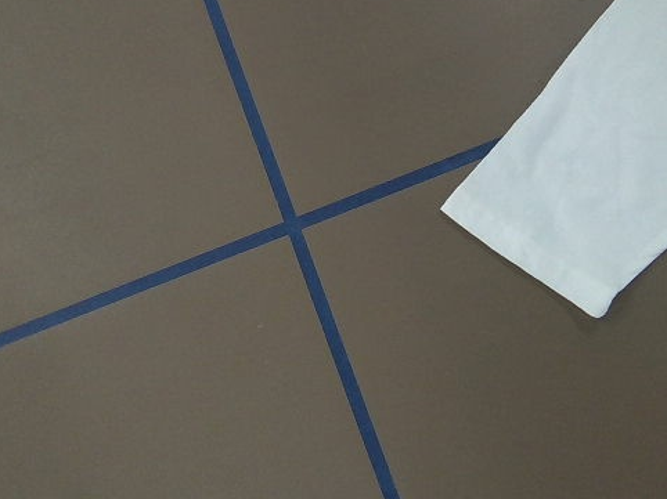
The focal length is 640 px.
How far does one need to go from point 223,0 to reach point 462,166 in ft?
0.74

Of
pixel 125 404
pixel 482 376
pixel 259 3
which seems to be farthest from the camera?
pixel 259 3

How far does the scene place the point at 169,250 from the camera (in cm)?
47.4

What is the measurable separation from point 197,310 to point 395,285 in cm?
14.2

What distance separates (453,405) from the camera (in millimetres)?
430

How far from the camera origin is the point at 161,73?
497 mm

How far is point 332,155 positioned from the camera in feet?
1.54

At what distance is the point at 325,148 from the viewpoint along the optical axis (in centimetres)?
47.0

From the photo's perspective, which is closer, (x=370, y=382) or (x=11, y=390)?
(x=370, y=382)

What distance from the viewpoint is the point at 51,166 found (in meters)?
0.50

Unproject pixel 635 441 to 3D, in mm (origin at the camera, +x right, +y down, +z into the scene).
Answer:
(197, 125, 411)

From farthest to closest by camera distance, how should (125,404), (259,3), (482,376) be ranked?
(259,3)
(125,404)
(482,376)

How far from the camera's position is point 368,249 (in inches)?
17.89

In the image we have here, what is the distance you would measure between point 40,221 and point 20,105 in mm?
95

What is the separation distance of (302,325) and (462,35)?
0.796 ft

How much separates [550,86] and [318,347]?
24.9 cm

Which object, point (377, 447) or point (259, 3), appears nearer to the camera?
point (377, 447)

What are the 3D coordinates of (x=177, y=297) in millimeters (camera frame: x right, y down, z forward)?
(-111, 35, 468)

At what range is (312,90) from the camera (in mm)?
478

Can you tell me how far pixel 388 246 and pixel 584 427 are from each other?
17.7cm

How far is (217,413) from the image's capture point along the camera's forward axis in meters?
0.45

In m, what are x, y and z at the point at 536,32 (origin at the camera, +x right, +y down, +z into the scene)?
(0.148, -0.159, 0.461)
